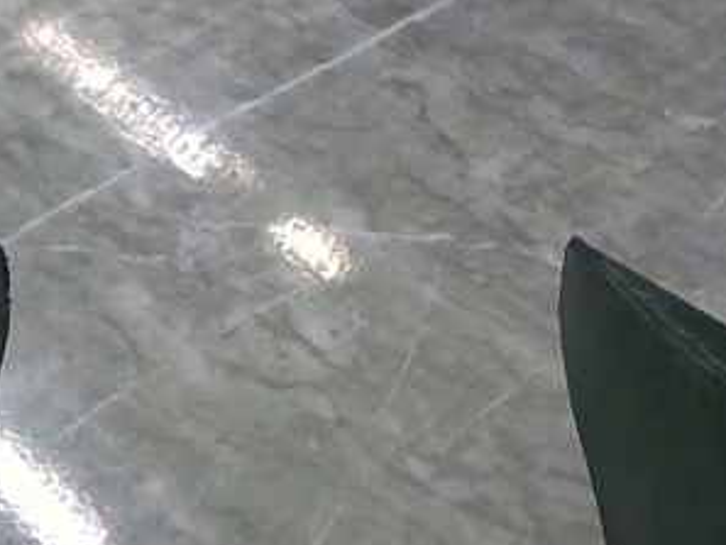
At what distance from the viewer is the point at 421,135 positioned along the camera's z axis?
36.4 cm

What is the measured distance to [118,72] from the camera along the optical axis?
37.8cm

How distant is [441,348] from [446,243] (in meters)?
0.038

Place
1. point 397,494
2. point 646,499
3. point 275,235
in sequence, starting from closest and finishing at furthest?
point 646,499 → point 397,494 → point 275,235

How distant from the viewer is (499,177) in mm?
358

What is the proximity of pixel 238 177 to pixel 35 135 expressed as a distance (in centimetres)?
8.6

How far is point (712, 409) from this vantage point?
95 mm

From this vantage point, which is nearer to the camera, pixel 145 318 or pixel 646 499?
pixel 646 499

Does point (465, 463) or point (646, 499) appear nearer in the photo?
point (646, 499)

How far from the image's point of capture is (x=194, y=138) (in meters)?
0.369

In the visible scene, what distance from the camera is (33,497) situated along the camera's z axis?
0.343 meters

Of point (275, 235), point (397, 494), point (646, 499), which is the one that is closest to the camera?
point (646, 499)

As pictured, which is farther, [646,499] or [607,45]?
[607,45]

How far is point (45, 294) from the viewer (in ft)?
1.179

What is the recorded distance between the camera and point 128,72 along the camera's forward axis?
0.378 m

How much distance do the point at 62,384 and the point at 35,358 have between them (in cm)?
1.5

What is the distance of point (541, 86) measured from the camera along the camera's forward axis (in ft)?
1.198

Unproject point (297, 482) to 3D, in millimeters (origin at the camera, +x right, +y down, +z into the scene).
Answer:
(-23, 71, 339)

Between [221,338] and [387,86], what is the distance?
0.115 metres

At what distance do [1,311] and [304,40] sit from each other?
0.251 m

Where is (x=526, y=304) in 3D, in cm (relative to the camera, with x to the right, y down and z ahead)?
(5.7, 1.0, 34.7)

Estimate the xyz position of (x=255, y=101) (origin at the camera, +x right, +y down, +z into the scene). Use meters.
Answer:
(-0.042, -0.067, 0.371)
